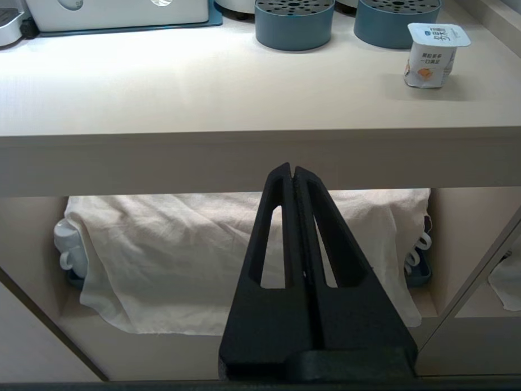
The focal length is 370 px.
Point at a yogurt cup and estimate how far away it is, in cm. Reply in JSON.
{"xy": [433, 54], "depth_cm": 42.4}
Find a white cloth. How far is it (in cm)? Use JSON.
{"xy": [170, 257], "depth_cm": 75.5}
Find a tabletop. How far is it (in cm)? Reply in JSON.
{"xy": [182, 93], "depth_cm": 45.8}
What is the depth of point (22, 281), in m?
0.662
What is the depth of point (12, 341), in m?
0.787
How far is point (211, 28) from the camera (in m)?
0.605
